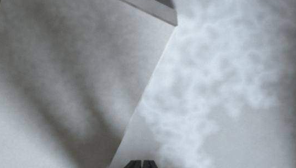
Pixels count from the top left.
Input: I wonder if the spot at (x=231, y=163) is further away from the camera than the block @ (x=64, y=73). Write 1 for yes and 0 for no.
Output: 1
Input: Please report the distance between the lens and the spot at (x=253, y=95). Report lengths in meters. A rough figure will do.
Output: about 0.10 meters
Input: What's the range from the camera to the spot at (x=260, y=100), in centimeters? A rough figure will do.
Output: about 10 centimeters
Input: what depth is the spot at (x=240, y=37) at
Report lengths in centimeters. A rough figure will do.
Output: about 9 centimeters
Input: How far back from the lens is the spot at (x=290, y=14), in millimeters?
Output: about 85 millimeters
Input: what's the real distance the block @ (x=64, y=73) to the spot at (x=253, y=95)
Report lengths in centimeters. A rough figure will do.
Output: about 6 centimeters
